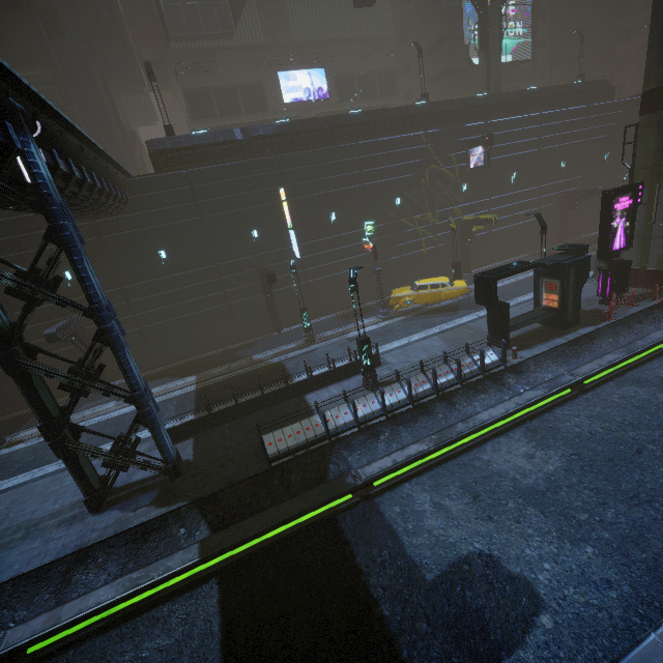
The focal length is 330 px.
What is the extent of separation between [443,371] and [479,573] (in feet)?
24.4

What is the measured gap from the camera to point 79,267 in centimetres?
939

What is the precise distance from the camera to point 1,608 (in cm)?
933

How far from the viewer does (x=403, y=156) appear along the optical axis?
2558 centimetres

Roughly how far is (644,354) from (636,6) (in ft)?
208

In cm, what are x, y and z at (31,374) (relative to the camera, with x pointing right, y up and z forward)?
(-901, -129, 996)

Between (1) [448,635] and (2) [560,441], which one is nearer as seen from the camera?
(1) [448,635]

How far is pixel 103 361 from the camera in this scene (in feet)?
72.6

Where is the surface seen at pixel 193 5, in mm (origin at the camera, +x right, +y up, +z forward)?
(-12939, 30483, 31016)

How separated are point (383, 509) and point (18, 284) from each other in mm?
12326

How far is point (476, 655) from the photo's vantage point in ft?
22.4

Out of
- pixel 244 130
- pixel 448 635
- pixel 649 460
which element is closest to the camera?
pixel 448 635

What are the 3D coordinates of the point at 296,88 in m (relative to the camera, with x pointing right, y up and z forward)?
(-3.67, 25.67, 35.03)

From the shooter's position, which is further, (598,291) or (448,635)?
(598,291)

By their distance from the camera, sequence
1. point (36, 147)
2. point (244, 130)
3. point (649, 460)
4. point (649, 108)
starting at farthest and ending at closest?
point (244, 130), point (649, 108), point (649, 460), point (36, 147)

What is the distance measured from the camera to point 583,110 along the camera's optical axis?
3050 cm

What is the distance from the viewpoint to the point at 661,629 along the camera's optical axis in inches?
240

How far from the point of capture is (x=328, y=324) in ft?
80.7

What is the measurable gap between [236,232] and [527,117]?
1055 inches

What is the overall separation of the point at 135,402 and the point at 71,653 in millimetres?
6308

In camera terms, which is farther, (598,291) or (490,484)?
(598,291)

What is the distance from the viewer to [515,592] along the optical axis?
7.72 metres

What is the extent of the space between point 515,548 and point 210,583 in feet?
27.3
